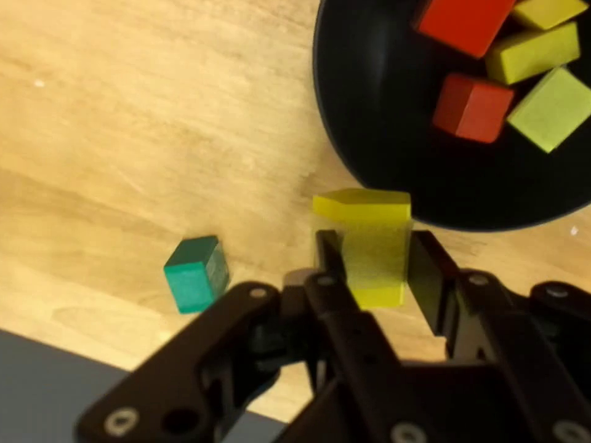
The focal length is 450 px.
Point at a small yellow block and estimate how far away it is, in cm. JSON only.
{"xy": [561, 102], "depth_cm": 22.5}
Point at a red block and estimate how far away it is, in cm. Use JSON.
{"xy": [474, 100], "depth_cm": 22.8}
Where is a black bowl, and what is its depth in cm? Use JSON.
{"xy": [493, 186], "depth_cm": 24.8}
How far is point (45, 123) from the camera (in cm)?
29.4
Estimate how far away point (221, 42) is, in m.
0.265
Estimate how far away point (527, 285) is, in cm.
32.0
